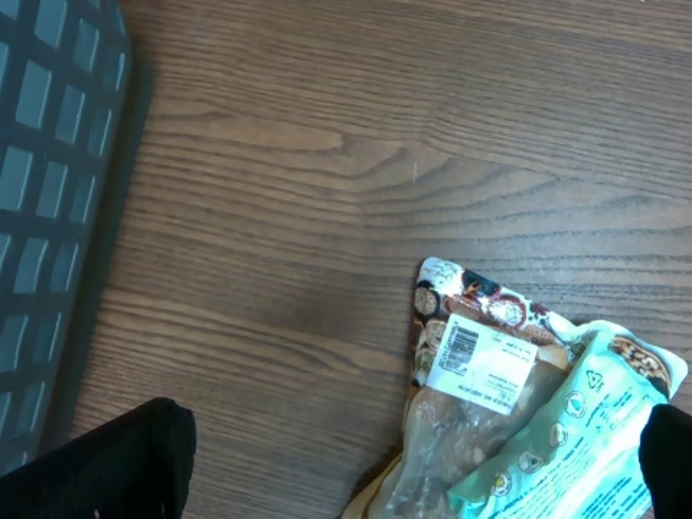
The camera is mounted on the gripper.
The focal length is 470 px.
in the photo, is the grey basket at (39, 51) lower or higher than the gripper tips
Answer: higher
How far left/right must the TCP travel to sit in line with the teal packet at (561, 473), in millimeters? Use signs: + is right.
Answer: +72
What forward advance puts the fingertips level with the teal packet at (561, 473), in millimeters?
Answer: 84
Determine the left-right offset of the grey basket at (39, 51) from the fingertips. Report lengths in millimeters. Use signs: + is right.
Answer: -152
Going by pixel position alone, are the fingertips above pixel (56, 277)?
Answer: no
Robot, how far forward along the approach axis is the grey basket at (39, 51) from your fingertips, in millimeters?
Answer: 136
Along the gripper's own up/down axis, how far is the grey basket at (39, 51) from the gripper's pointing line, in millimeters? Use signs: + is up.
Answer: +66
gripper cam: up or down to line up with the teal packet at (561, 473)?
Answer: down
